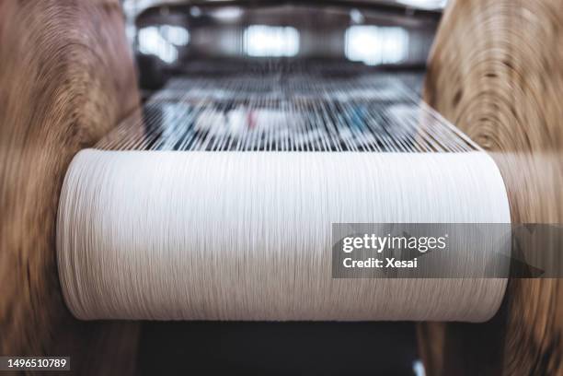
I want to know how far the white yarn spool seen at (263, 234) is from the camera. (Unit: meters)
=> 1.5 m
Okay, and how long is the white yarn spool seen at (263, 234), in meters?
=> 1.1 m
